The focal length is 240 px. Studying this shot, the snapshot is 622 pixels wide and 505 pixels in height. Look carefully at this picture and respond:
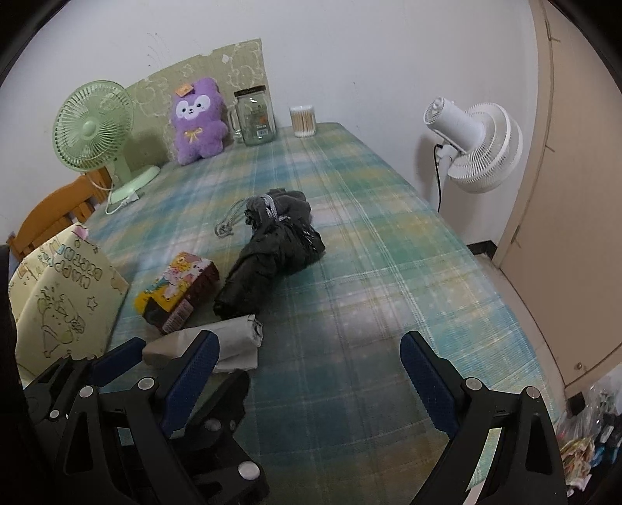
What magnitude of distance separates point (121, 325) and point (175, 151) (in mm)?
574

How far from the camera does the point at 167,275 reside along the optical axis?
0.591 feet

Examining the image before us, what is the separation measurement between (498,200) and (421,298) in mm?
1104

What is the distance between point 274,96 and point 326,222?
1.603 feet

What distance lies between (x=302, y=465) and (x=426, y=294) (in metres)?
0.146

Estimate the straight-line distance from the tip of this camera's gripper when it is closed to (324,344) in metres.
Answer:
0.029

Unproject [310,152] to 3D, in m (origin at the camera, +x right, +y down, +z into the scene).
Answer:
(0.003, -0.209, 0.400)

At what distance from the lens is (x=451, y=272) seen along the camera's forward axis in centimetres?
17.7

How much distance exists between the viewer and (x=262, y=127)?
0.460 m

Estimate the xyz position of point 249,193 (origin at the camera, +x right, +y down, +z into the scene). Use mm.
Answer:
(-81, -102, 312)

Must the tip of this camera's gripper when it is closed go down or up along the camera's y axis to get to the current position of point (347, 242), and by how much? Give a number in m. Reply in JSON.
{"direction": "up", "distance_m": 0.059}

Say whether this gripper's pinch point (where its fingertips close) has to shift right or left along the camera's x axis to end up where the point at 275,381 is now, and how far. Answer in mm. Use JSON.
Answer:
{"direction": "left", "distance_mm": 23}

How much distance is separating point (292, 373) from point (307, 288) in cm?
6.9

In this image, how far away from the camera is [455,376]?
0.070m

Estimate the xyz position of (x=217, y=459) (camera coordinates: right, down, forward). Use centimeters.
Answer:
(-3.3, 6.9, 6.1)

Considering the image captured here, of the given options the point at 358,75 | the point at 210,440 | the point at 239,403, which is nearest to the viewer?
the point at 210,440

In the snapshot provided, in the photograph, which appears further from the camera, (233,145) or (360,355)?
(233,145)

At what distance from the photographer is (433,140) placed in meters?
0.632

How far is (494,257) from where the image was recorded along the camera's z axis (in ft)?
3.359

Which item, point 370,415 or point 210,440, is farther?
point 370,415

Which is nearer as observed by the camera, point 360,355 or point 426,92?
point 360,355

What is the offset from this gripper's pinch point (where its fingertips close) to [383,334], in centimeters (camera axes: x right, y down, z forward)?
(4.9, 0.8, 2.2)

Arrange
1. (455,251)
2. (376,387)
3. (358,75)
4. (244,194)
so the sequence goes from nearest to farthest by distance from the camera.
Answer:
(376,387) → (455,251) → (244,194) → (358,75)

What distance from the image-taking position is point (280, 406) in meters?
0.126

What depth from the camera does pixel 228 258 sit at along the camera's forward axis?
225mm

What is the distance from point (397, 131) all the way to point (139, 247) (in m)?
0.717

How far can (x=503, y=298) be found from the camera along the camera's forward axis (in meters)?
0.149
